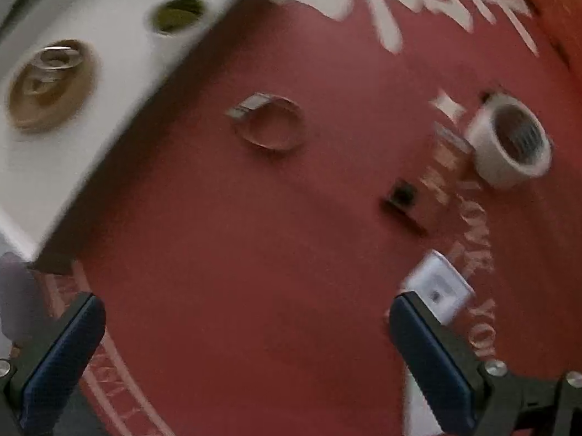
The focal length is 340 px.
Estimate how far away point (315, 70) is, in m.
0.213
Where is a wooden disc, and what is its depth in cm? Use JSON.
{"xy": [51, 93], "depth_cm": 21.3}
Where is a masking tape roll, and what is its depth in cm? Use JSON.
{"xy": [512, 145], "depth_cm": 18.0}
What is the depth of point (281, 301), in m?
0.168
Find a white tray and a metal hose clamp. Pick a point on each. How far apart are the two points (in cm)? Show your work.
White tray: at (123, 60), depth ≈ 23.0 cm
Metal hose clamp: at (269, 123), depth ≈ 20.2 cm
Gap in the image plane ≈ 12.3 cm
Depth gap = 23.0 - 20.2 = 2.8 cm
Straight-line distance = √(gap in the image plane² + depth gap²) = √(12.3² + 2.8²) = 12.6 cm
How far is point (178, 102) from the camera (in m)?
0.207
